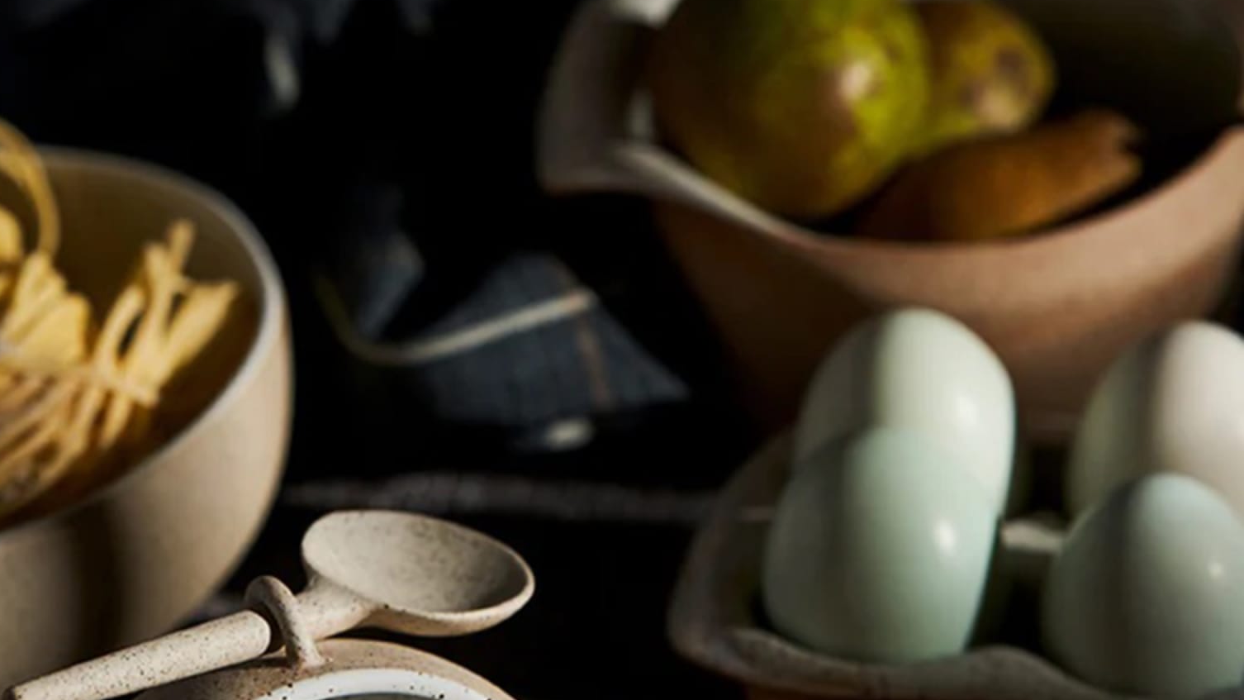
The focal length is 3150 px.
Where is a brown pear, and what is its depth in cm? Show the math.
Position in the image: (1009, 181)
Endpoints: (857, 224), (1135, 141)
Size in the image = sqrt((1135 - 857)^2 + (224 - 141)^2) = 290 px
True size ≈ 6.5 cm
Depth = focal length * true size / size in the image = 3150 * 6.5 / 290 = 70.6 cm
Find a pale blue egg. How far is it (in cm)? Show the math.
Position in the image: (879, 550)
Endpoints: (786, 635), (966, 467)
Size in the image = sqrt((966 - 786)^2 + (635 - 467)^2) = 246 px
True size ≈ 4.8 cm
Depth = focal length * true size / size in the image = 3150 * 4.8 / 246 = 61.5 cm
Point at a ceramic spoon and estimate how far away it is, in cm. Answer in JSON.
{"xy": [332, 604], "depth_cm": 55.7}
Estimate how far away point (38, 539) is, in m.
0.629
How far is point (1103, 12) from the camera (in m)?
0.776
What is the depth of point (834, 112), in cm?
70.4
